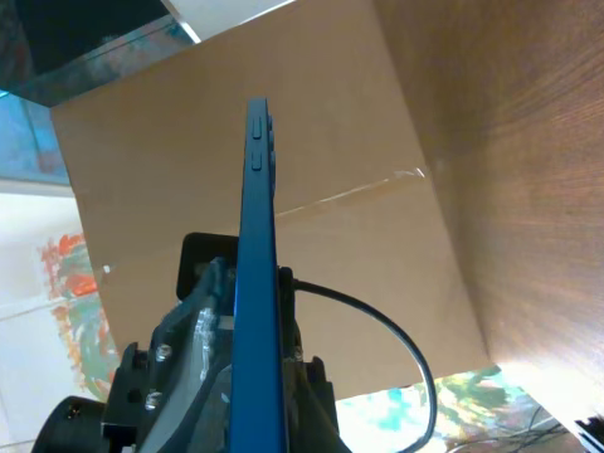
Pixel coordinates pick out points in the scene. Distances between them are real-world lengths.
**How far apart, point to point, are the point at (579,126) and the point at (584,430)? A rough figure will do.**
33 cm.

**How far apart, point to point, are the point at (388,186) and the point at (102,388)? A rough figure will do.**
243 cm.

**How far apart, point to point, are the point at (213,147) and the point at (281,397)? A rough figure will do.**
83 cm.

